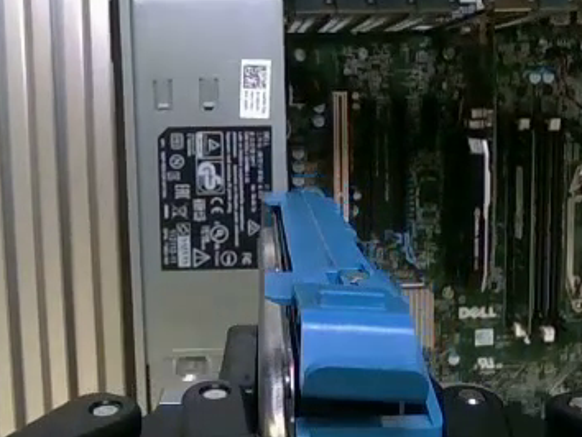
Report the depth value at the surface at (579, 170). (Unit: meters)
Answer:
0.444 m
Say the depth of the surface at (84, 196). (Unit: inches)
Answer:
17.6 in
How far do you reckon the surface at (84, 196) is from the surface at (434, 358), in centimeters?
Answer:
26.8 cm
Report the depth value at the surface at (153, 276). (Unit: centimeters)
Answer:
29.0 cm
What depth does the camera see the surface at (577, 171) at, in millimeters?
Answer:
444 mm
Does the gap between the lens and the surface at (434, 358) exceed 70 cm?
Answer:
no
